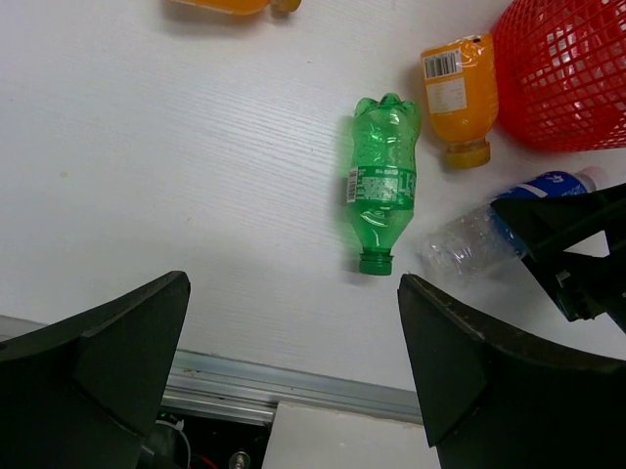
(1) The spot at column 28, row 390 or the spot at column 302, row 61: which one is nearer the camera? Return JSON.
Solution: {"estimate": "spot at column 28, row 390"}
(2) Give the pixel coordinates of a blue-label bottle. Return JSON.
Solution: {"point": [489, 234]}
(3) does the camera sit more than 0.23 m from the green bottle
Return JSON.
Solution: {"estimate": true}
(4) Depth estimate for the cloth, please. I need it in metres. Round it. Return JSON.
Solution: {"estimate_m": null}
(5) What's the depth to the orange bottle near column 458, row 93 in metres? Round it. Return JSON.
Solution: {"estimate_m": 0.34}
